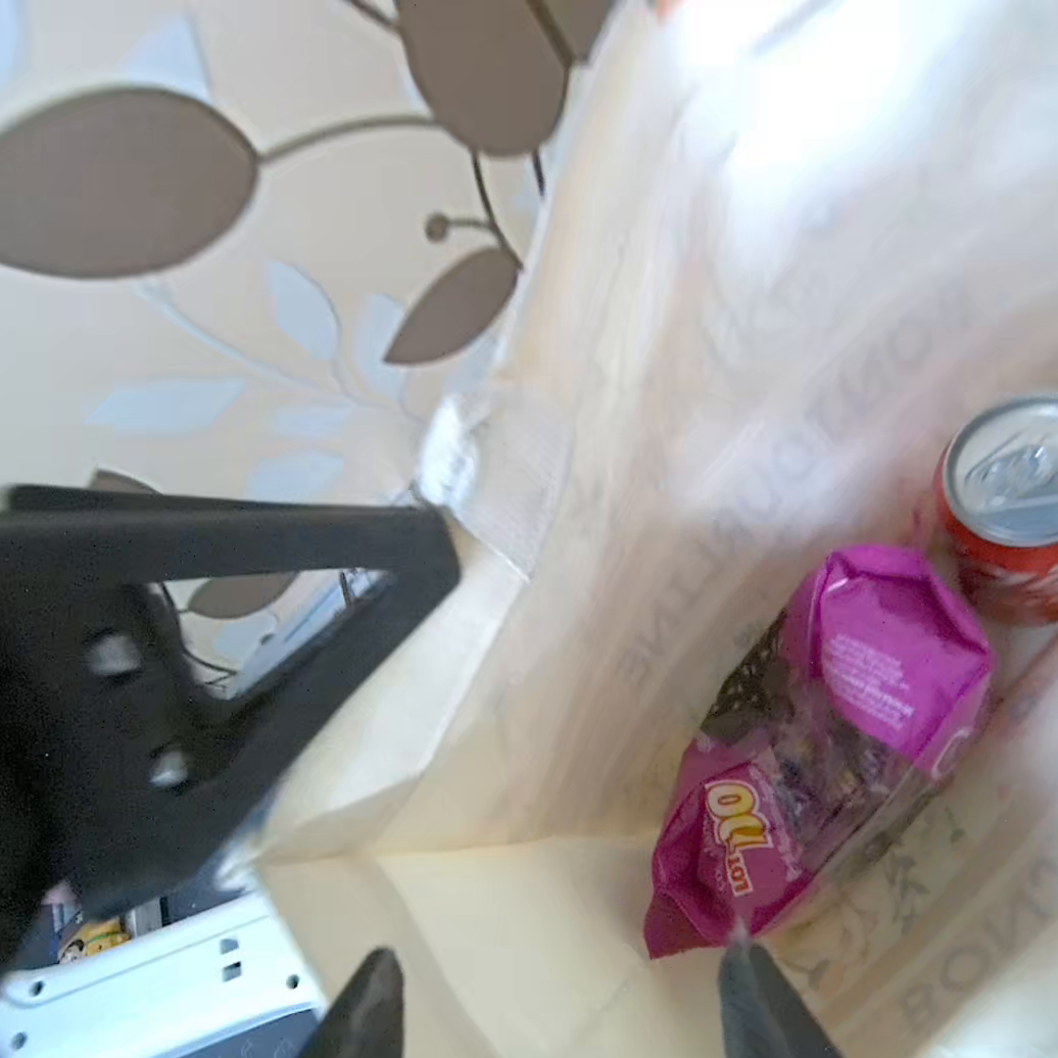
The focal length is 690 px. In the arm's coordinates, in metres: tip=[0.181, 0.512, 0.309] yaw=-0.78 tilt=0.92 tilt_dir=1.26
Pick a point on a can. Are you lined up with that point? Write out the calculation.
Can: pixel (1032, 478)
Where the gripper would land, going straight down: (812, 898)
Gap right in the picture ≈ 0.088 m
Gap up in the picture ≈ 0.130 m
Picture right, in the arm's axes = (cos(yaw), sin(yaw)) = (cos(-0.78), sin(-0.78)) = (0.711, -0.703)
Picture up, in the arm's axes = (-sin(yaw), cos(yaw)) = (0.703, 0.711)
Move = gap right · picture right + gap up · picture up = 0.088 · (0.711, -0.703) + 0.130 · (0.703, 0.711) = (0.154, 0.031) m
Goal = tip + move = (0.181, 0.512) + (0.154, 0.031) = (0.335, 0.543) m
Length of the move = √(0.154² + 0.031²) = 0.157 m
Lined up (within 0.02 m)? 0.157 ≥ 0.02, so no
